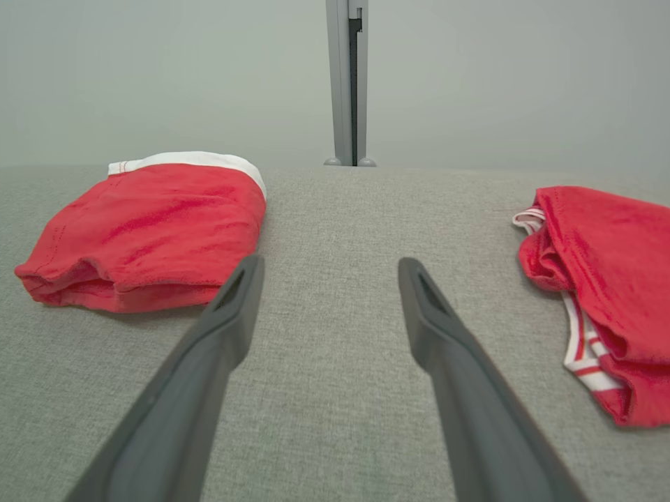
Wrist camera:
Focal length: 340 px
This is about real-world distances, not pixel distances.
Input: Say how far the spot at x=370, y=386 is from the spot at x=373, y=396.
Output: I'd say 0.5 centimeters.
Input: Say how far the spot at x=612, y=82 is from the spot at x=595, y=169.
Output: I'd say 15.3 centimeters.
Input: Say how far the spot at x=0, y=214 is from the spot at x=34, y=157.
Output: I'd say 67.0 centimeters.
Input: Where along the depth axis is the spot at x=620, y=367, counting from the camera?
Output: I'd say 16.6 centimeters.
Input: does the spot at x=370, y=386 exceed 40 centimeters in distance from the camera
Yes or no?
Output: No.
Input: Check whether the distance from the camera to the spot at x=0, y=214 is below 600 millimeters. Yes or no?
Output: Yes.
